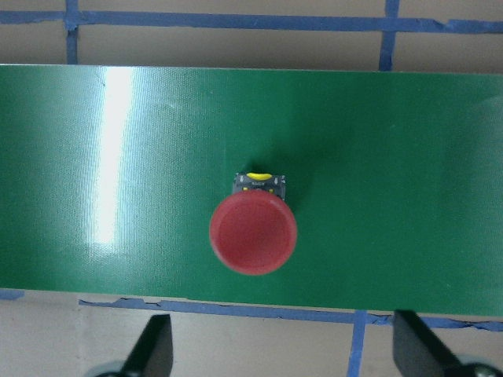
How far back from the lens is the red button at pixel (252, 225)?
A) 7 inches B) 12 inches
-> A) 7 inches
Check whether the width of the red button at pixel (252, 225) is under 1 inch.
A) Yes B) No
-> B) No
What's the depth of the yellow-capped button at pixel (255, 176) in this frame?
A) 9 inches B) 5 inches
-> A) 9 inches
